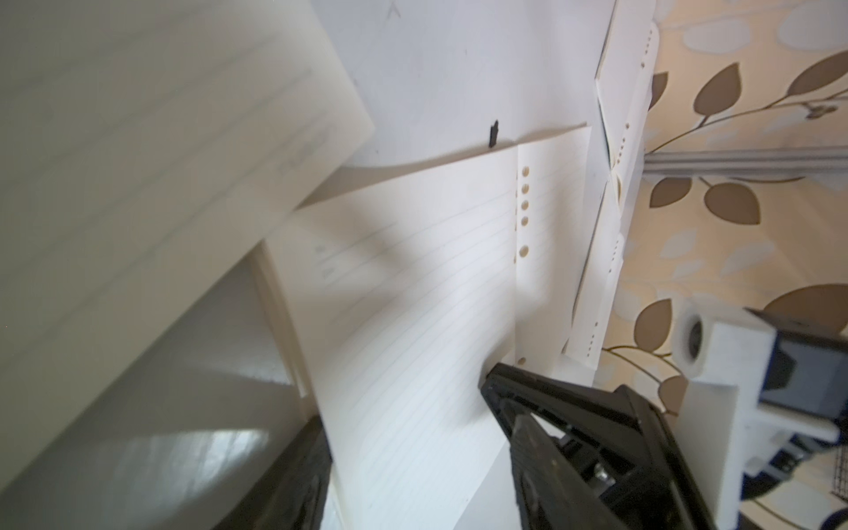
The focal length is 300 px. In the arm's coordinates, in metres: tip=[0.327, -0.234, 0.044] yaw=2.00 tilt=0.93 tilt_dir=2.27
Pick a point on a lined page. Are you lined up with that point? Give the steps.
Lined page: at (393, 258)
Going straight down, the gripper lands at: (364, 394)
Gap right in the picture ≈ 0.015 m
Gap up in the picture ≈ 0.047 m
Picture right, in the arm's axes = (cos(yaw), sin(yaw)) = (cos(2.00), sin(2.00)) = (-0.416, 0.909)
Picture up, in the arm's axes = (-sin(yaw), cos(yaw)) = (-0.909, -0.416)
Move = gap right · picture right + gap up · picture up = 0.015 · (-0.416, 0.909) + 0.047 · (-0.909, -0.416) = (-0.049, -0.006) m
New position = tip + move = (0.327, -0.234) + (-0.049, -0.006) = (0.278, -0.240) m
Length of the move = √((-0.049)² + (-0.006)²) = 0.049 m
Lined up (within 0.02 m)? 0.049 ≥ 0.02, so no
